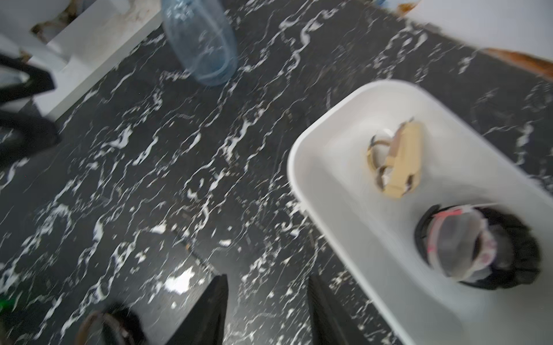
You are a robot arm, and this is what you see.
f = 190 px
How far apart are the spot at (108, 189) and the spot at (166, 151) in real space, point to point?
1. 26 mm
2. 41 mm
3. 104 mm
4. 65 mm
3. 104 mm
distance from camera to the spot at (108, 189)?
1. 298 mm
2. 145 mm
1. 298 mm
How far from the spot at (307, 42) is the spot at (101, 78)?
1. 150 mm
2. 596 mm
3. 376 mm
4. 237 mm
3. 376 mm
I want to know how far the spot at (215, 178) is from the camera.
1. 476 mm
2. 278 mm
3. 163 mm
2. 278 mm
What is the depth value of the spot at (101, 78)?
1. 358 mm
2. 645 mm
1. 358 mm
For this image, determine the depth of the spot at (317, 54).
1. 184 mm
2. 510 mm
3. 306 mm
3. 306 mm
